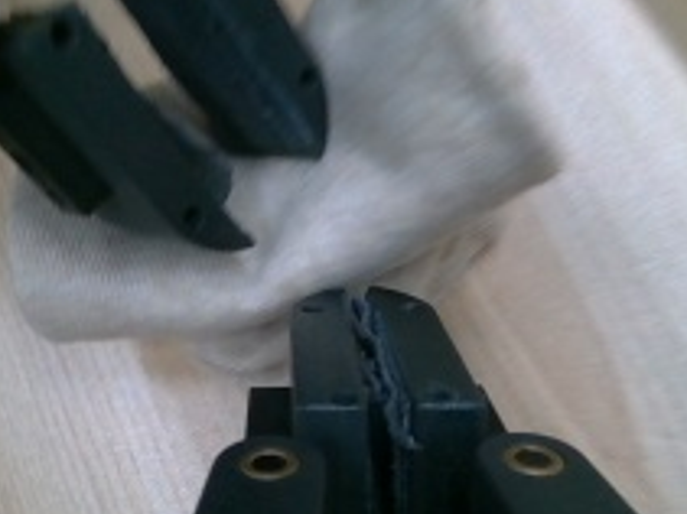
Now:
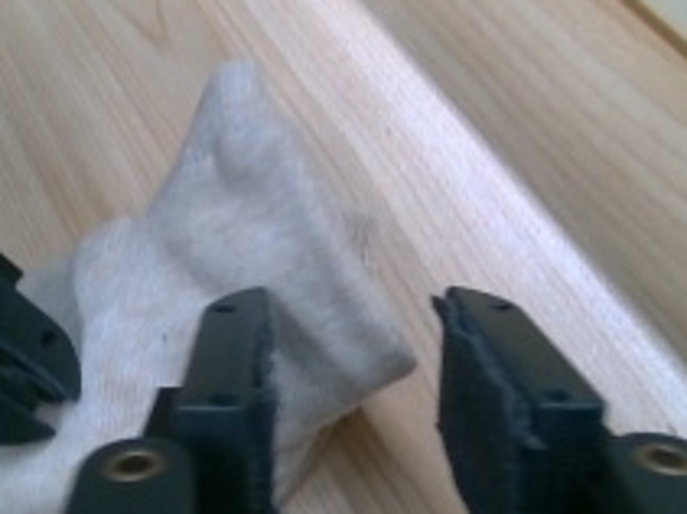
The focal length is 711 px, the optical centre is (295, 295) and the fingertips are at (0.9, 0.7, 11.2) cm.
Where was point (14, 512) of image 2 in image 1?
[110, 323]
